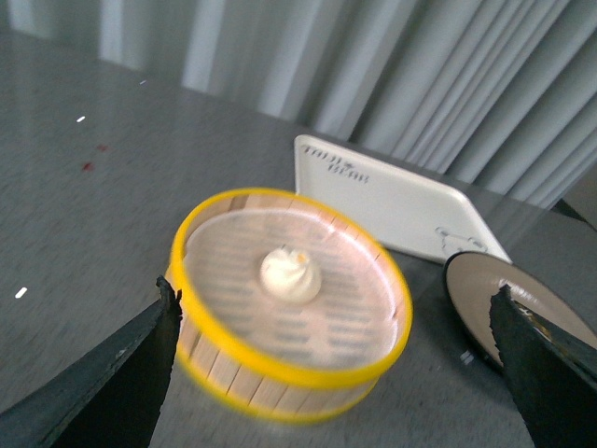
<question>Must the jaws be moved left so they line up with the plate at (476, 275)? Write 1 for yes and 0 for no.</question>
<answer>0</answer>
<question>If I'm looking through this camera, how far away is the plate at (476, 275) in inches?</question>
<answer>Somewhere near 19.0 inches.</answer>
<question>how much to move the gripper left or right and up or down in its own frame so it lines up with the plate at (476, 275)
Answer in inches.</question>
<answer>Go 8.8 inches to the right and 8.8 inches down.</answer>
